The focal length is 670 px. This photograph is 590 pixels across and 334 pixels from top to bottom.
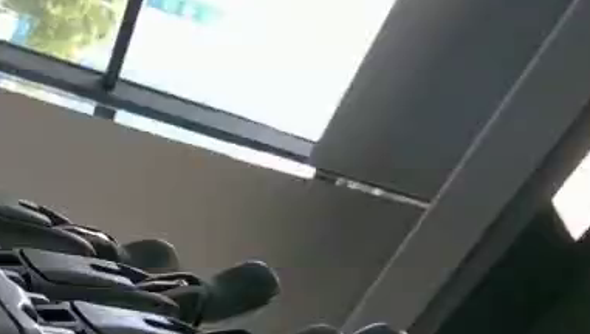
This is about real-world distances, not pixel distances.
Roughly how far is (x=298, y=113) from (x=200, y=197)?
2.356 ft

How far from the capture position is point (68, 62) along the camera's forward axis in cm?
341.8

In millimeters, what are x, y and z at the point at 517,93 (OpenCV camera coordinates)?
(1098, -368, 3364)

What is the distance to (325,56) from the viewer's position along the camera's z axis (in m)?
3.50

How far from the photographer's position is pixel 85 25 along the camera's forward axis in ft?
10.88

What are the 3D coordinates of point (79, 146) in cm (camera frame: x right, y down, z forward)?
(-114.6, -11.2, 350.7)

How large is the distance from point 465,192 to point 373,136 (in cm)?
58.5

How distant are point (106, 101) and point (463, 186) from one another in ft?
6.38

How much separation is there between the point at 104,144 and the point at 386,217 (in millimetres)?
1641

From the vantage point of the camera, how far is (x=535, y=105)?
11.184 feet

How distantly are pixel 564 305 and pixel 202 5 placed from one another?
2484 mm

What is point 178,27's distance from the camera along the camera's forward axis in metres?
3.36

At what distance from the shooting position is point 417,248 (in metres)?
3.91

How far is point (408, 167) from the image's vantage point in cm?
374.9

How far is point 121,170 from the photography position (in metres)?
3.62

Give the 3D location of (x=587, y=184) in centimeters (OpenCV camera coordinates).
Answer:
(97.4, 5.6, 230.2)

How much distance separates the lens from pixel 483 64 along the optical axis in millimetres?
3412

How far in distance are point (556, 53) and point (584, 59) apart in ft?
0.48
